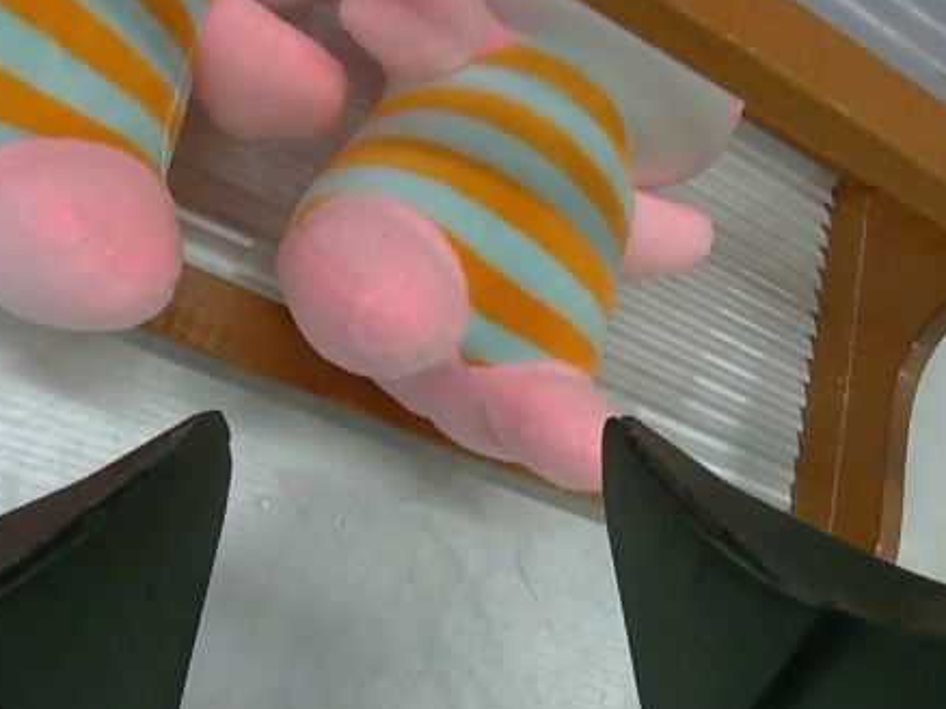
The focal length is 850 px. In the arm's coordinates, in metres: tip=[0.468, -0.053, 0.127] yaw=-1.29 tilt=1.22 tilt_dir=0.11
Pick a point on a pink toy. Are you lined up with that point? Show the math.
Pink toy: at (458, 249)
Spot straight below the gripper: (270, 491)
Error right in the picture: about 0.013 m
Error up in the picture: about 0.041 m
Picture right, in the arm's axes = (cos(yaw), sin(yaw)) = (cos(-1.29), sin(-1.29)) = (0.277, -0.961)
Picture up, in the arm's axes = (-sin(yaw), cos(yaw)) = (0.961, 0.277)
Move = error right * picture right + error up * picture up = 0.013 * (0.277, -0.961) + 0.041 * (0.961, 0.277) = (0.043, -0.001) m
Target = tip + move = (0.468, -0.053) + (0.043, -0.001) = (0.511, -0.054) m
Distance to move = sqrt(0.043^2 + (-0.001)^2) = 0.043 m
Lined up (within 0.02 m)? 0.043 >= 0.02, so no
